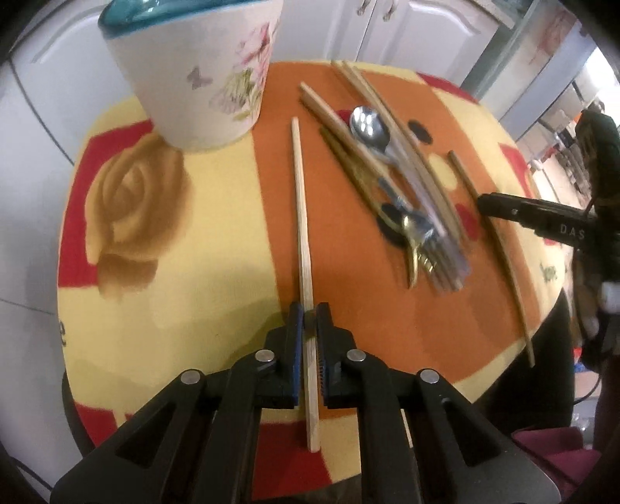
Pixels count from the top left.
* **camera depth of pixel (466, 209):** 17.9 cm
* **Euclidean pixel (323, 199)–the pale chopstick at (300, 201):** 1.7 cm
* **measured depth of the cup at (193, 69):** 8.7 cm
